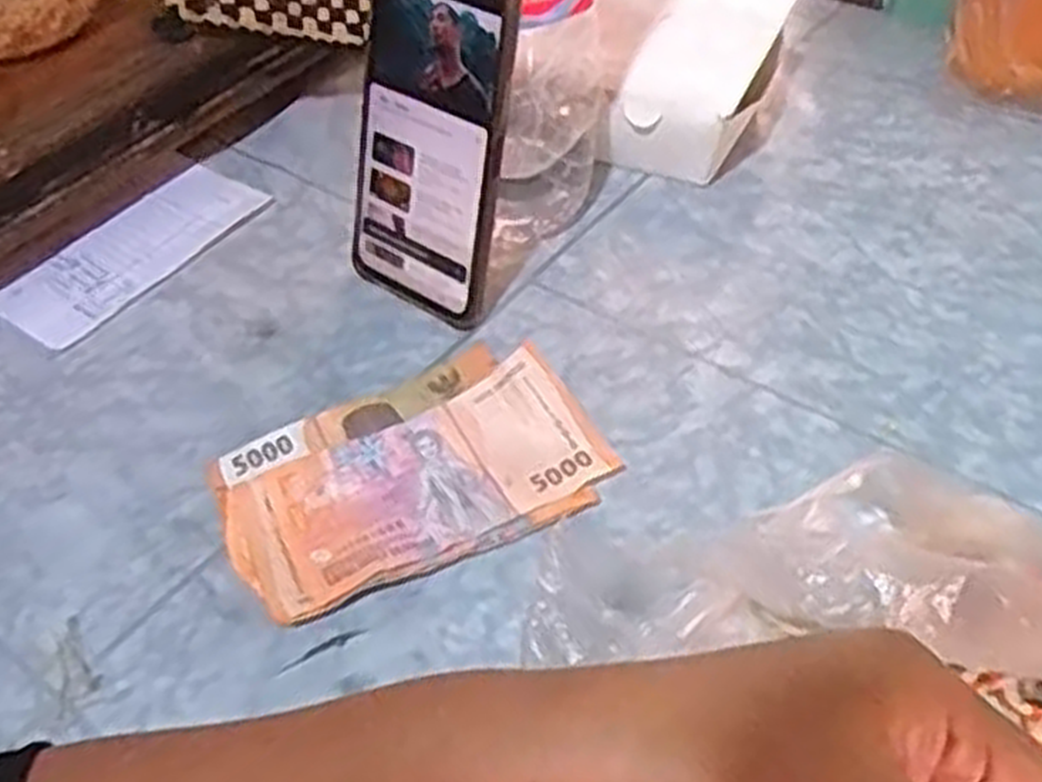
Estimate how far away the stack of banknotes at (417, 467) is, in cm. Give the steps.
Endpoints: (227, 556), (580, 406)
Real size: about 15.5 cm
Size in pixels = sqrt((580 - 227)^2 + (556 - 406)^2) = 384 px
Focal length: about 1070 px
Distance = focal length * real size / size in pixels = 1070 * 15.5 / 384 = 43.2 cm
